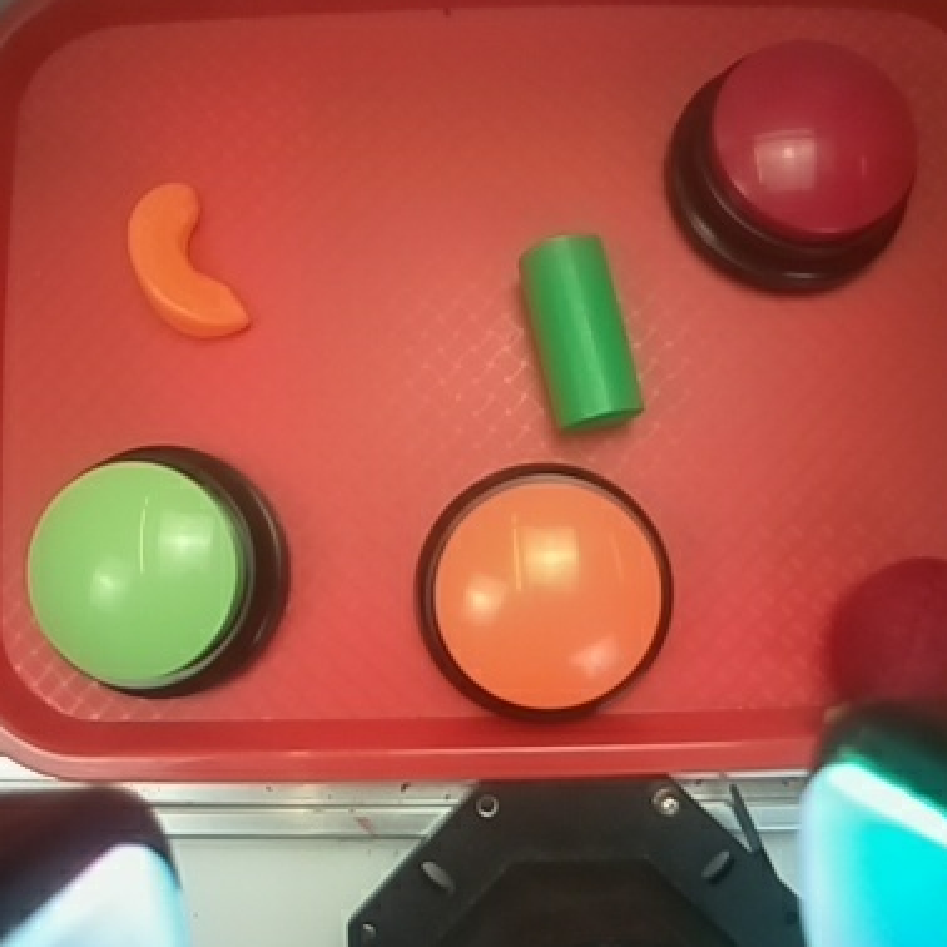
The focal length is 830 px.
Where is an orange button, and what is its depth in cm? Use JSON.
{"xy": [542, 584], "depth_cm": 27.0}
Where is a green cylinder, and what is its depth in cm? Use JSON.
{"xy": [579, 331], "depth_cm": 29.3}
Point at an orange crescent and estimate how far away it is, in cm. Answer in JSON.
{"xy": [184, 266], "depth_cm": 31.2}
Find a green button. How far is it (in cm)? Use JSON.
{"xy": [144, 569], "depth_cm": 27.7}
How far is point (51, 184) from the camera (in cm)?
32.1
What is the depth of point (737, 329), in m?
0.32
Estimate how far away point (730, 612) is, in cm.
30.9
